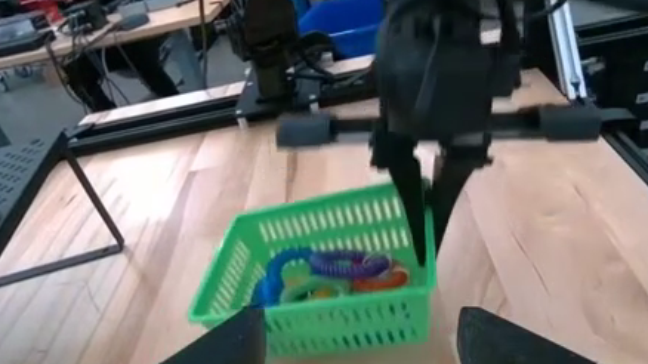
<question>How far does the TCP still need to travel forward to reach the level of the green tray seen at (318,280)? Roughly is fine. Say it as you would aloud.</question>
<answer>Twenty-one centimetres</answer>
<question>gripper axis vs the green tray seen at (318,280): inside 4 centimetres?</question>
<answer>No</answer>
